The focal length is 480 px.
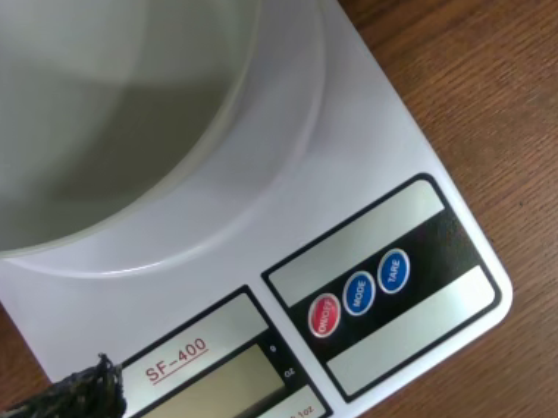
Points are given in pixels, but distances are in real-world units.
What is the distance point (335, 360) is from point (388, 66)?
11.5cm

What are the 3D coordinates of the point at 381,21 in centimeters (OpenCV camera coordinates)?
(4.1, -7.5, 19.0)

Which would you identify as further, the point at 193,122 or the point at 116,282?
the point at 116,282

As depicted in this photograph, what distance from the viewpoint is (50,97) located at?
159 millimetres

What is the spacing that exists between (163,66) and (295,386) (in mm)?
114

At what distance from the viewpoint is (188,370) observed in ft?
0.553

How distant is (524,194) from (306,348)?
0.342 ft

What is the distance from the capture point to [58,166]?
155 mm

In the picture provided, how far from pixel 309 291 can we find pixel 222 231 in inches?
1.44

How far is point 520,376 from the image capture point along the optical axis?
17.3 cm

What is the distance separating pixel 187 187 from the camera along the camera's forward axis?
0.154m

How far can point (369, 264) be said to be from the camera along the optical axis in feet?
0.538

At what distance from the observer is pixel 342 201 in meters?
0.164

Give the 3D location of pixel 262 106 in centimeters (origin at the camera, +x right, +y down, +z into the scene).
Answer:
(-0.5, -3.2, 15.3)

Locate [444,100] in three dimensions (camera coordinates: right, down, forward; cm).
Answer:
(6.6, -4.3, 18.4)

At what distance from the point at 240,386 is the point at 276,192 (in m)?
0.069

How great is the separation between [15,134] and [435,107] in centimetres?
14.5

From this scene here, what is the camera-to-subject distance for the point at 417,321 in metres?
0.163

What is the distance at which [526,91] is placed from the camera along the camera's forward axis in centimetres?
18.0

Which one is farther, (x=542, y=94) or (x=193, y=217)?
(x=542, y=94)
